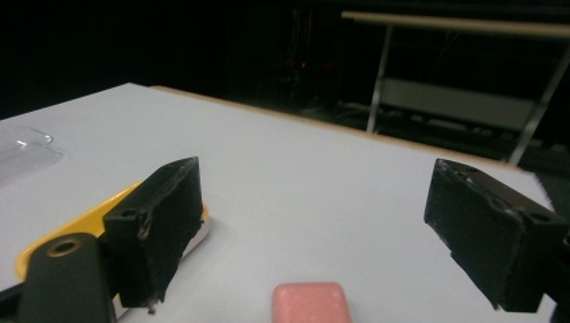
From the camera's point of view, is the spot at pixel [226, 261] or the spot at pixel [141, 271] farther away?
the spot at pixel [226, 261]
More than 0.3 m between the camera and the spot at pixel [289, 146]? (yes/no)
yes
What is the distance between the camera and the spot at pixel [250, 187] (meters)?
0.362 m
Estimate depth: the spot at pixel [541, 264]. I need it in meters.
0.061 m
Verify: the spot at pixel [28, 94] has smaller depth from the camera than the spot at pixel [305, 74]. (yes/no)
yes
Between the spot at pixel [305, 74] and the spot at pixel [541, 264], what's the distance (meters)?
1.987 m
Next, the distance between the spot at pixel [28, 94] and the spot at pixel [226, 261]. I need it in meters.
1.027 m
